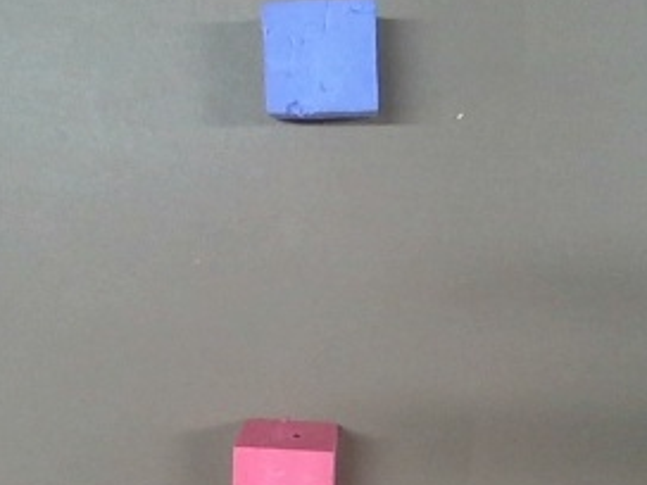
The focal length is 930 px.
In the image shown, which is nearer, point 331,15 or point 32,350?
point 331,15

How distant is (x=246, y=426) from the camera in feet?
1.894

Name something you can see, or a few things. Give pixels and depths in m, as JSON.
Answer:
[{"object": "red cube", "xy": [284, 481], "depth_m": 0.537}, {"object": "purple cube", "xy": [322, 60], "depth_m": 0.517}]

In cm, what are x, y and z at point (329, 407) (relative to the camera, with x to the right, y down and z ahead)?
(0.4, 10.8, 59.2)

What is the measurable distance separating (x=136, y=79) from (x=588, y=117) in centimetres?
27.5

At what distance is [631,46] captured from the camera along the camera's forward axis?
0.567 m

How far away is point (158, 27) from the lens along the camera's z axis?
1.895ft

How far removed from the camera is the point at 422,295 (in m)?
0.584

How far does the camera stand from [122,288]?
1.941ft

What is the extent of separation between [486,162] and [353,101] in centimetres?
10.5

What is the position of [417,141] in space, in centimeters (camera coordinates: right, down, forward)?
(5.7, -6.0, 57.7)

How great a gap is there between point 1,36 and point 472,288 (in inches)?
12.87

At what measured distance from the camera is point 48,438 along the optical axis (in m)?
0.602

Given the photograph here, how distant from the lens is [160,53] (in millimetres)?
579

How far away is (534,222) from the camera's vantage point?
57.8cm

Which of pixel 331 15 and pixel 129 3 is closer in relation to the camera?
pixel 331 15

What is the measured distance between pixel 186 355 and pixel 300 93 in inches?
7.32
